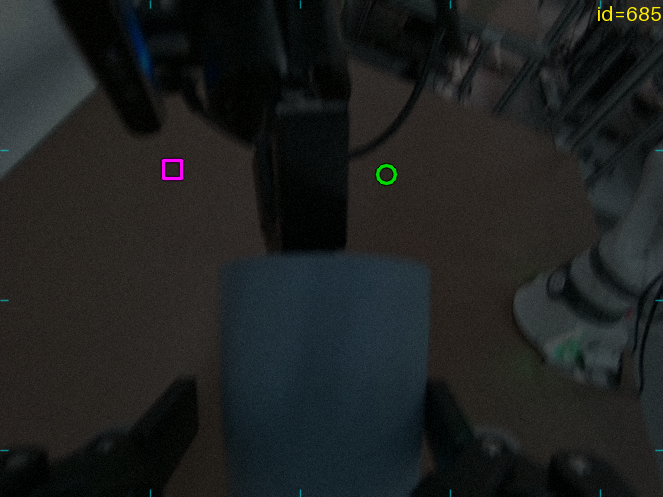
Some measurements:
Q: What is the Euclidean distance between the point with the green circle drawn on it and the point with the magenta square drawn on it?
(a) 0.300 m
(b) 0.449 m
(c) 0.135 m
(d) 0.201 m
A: b
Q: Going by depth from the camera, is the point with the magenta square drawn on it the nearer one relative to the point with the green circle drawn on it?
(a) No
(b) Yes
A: b
